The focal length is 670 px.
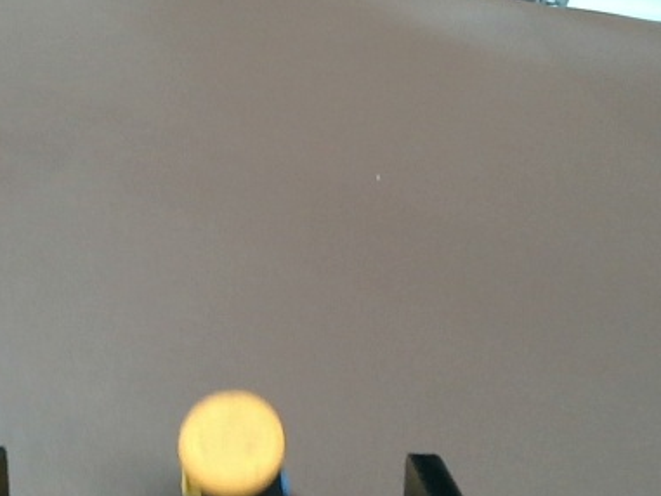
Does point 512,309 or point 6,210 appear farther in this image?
point 6,210

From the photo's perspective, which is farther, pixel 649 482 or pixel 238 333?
pixel 238 333

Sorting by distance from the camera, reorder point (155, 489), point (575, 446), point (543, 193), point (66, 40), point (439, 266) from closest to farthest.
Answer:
point (155, 489)
point (575, 446)
point (439, 266)
point (543, 193)
point (66, 40)

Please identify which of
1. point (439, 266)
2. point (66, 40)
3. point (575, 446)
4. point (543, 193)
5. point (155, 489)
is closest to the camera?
point (155, 489)

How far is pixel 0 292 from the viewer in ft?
1.237

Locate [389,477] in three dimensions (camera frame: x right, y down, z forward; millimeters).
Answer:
(26, 103, 309)

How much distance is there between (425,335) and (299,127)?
0.644 feet

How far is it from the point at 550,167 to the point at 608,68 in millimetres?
136

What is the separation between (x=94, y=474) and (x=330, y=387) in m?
0.120

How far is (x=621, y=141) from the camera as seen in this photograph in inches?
18.94

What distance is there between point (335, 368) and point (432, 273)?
0.284 feet

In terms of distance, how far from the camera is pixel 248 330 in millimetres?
363

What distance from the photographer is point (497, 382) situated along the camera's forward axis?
34.6 cm

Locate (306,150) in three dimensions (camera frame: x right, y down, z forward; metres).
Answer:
(-0.018, -0.068, 0.471)

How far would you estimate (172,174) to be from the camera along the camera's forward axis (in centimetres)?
45.1

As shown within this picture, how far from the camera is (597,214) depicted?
432mm

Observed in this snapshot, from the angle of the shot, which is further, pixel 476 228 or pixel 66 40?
pixel 66 40

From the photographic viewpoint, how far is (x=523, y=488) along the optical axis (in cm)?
30.9

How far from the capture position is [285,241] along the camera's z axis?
1.344 ft

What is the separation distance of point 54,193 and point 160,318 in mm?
138

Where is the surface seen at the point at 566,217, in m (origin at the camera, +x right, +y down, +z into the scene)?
(0.142, -0.019, 0.429)

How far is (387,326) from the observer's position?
368 millimetres

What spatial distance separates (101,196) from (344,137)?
0.174m
